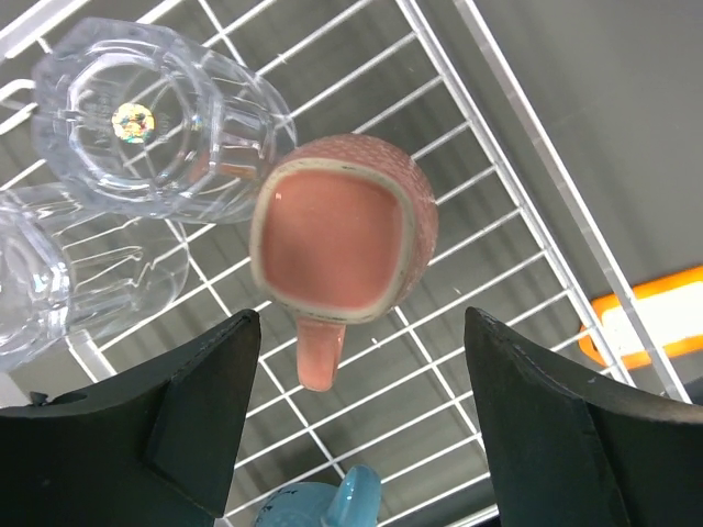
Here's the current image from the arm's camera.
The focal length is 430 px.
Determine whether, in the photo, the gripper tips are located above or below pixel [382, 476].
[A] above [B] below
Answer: [A] above
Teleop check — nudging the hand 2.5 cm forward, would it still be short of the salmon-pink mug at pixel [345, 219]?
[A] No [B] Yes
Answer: [A] No
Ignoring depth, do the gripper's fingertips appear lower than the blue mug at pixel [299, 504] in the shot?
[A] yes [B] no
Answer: [B] no
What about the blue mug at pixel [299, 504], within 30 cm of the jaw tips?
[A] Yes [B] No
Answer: [A] Yes
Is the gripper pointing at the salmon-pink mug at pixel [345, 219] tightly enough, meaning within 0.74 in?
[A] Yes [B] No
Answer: [B] No
